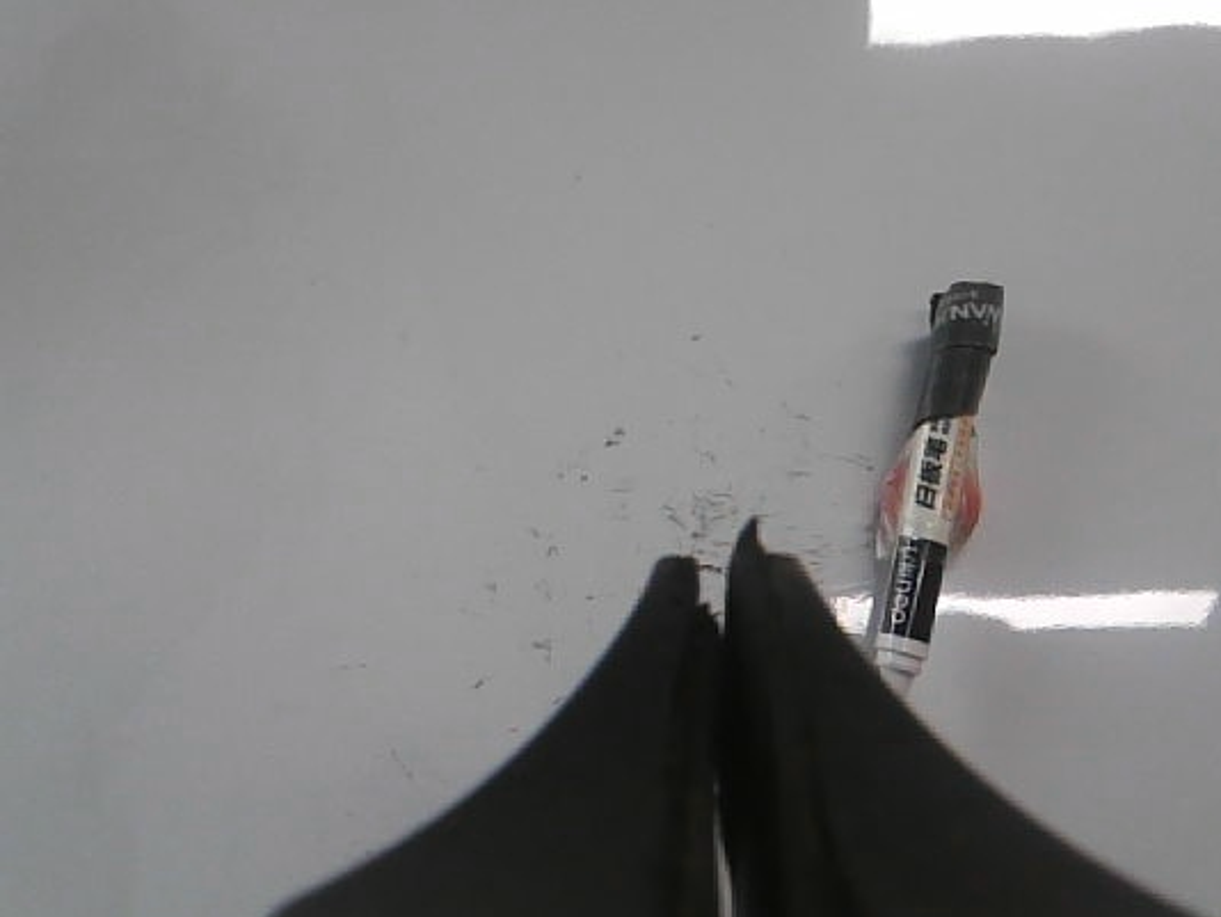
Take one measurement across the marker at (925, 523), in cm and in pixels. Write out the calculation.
True size ≈ 11.5 cm
Edge pixels: (908, 680), (953, 285)
Apparent size = √((953 - 908)² + (680 - 285)²) = 398 px
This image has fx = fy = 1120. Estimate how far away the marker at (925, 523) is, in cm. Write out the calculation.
Depth = focal length × true size / apparent size = 1120 × 11.5 / 398 = 32.4 cm
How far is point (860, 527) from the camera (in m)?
0.343
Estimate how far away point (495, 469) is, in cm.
35.0
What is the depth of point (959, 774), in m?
0.074
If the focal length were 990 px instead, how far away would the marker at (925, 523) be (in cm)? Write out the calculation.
Depth = focal length × true size / apparent size = 990 × 11.5 / 398 = 28.6 cm
